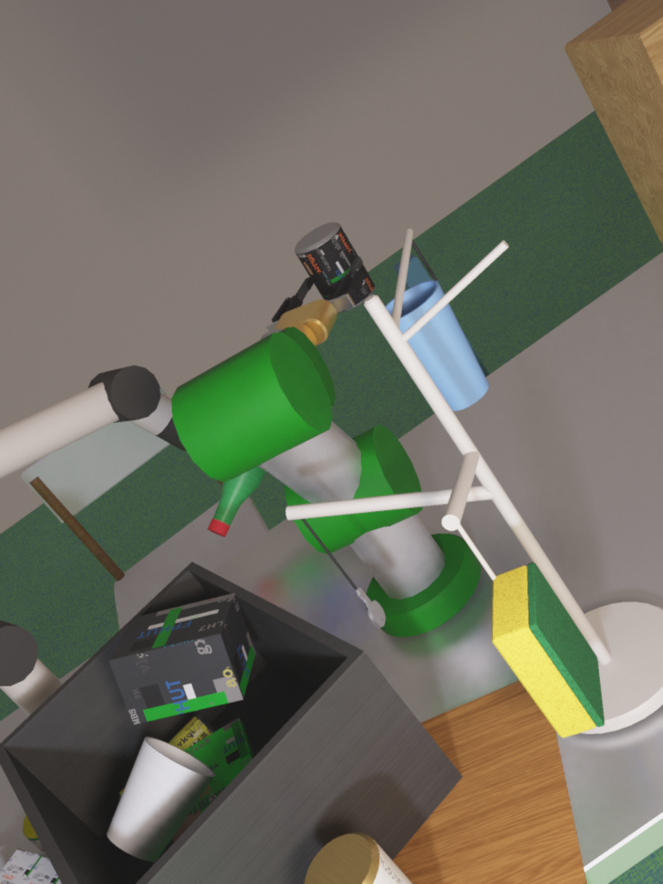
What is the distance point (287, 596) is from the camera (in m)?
1.334

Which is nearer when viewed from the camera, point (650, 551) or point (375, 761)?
point (375, 761)

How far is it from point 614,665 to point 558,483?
343mm

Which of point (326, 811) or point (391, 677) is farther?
point (391, 677)

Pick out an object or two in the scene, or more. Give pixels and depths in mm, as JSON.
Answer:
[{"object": "sponge", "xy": [546, 650], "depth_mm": 657}]

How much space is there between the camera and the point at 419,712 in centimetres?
98.9

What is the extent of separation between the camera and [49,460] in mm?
2490

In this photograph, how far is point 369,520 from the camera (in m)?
1.039

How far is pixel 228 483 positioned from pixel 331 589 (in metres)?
0.282

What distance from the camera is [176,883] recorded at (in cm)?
75.2

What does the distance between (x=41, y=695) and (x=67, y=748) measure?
0.616ft

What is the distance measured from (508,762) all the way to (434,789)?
0.070 meters

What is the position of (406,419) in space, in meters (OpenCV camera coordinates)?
(0.272, -0.083, 3.541)

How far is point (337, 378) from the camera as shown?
168.85 inches

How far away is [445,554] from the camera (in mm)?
1125

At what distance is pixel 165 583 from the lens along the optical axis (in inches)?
95.74

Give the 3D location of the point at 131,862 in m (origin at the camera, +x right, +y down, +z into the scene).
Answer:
(-0.217, 0.457, 1.054)

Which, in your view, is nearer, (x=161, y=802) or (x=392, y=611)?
(x=161, y=802)
